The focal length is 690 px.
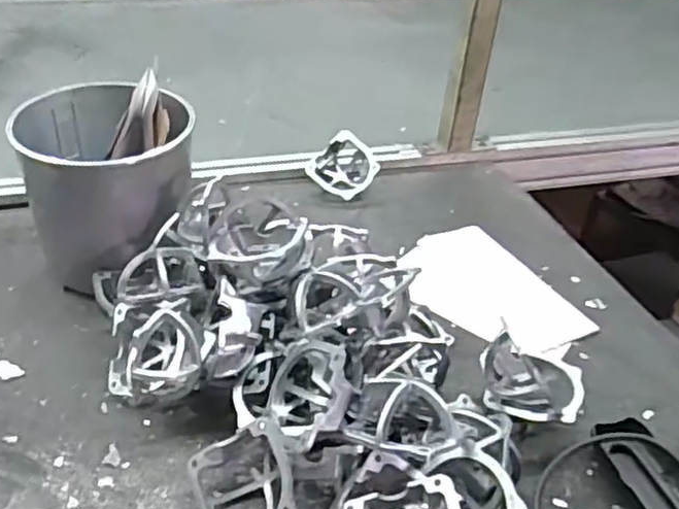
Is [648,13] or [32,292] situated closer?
[32,292]

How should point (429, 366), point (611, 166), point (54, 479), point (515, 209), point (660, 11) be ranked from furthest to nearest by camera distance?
point (660, 11) > point (611, 166) > point (515, 209) > point (429, 366) > point (54, 479)

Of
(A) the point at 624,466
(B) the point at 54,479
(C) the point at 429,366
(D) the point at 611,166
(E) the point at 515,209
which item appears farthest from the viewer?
(D) the point at 611,166

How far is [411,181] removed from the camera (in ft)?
3.205

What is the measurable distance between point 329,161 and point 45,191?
0.405m

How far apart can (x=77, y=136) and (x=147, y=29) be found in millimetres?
756

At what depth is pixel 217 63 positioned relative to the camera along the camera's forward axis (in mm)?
1344

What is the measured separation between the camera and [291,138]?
107.9 centimetres

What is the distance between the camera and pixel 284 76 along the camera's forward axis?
130.8 centimetres

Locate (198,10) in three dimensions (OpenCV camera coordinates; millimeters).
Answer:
(-325, -560, 1554)

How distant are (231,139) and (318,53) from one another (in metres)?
0.420

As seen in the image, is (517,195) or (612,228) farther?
(612,228)

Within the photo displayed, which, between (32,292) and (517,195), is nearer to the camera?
(32,292)

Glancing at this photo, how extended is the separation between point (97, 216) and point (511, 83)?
96.0 cm

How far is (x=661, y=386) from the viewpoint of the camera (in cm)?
70.9

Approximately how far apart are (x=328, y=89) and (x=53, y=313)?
715 millimetres

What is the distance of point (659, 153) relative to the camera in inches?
49.25

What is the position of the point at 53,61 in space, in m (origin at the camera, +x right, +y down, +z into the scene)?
(-0.549, -0.370, 1.289)

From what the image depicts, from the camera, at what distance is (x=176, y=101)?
0.735 metres

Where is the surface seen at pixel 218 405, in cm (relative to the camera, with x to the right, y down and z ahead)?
(-11.0, 13.6, 62.9)

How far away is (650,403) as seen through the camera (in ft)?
2.254

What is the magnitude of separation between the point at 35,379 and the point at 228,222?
232 millimetres

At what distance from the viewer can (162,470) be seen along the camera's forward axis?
57.5 centimetres
